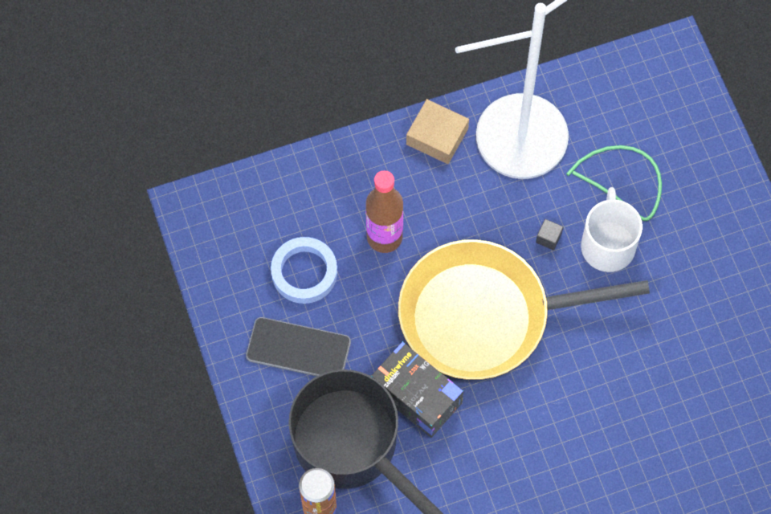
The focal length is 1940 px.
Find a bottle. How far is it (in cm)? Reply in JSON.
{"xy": [384, 214], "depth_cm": 308.2}
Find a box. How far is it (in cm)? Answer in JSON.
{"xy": [418, 389], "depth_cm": 306.2}
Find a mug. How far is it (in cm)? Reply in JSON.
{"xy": [611, 234], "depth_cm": 322.7}
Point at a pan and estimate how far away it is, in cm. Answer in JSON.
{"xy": [483, 308], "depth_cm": 317.9}
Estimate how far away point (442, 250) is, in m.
3.18
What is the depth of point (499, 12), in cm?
444.2
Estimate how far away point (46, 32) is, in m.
4.43
